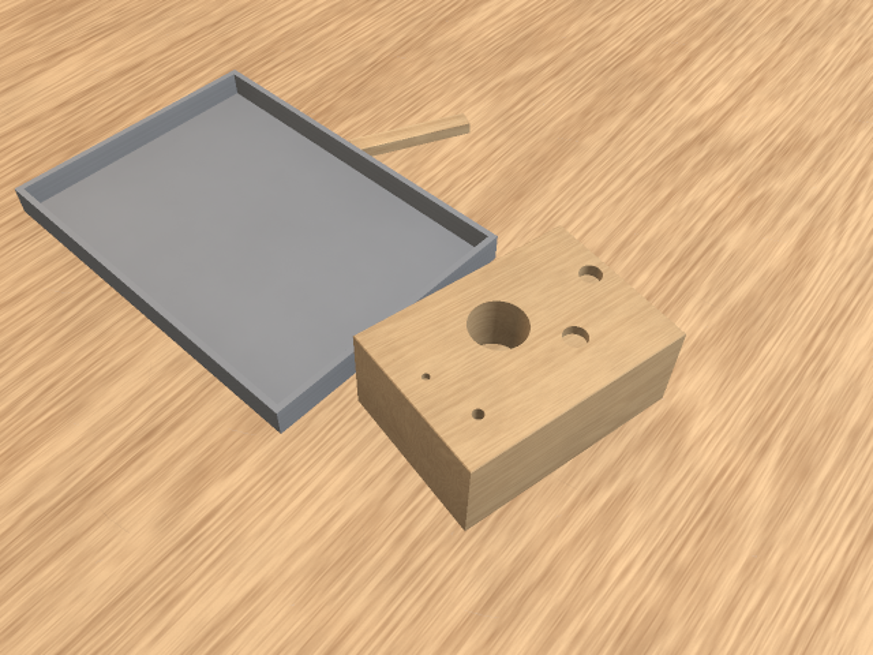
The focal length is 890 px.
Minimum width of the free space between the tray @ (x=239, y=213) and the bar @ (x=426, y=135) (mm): 5
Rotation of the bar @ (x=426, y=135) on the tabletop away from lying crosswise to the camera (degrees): 22
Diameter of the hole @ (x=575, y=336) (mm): 14
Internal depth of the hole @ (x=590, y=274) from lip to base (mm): 8
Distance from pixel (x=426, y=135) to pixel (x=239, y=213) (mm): 141
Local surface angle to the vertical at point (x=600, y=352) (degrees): 90
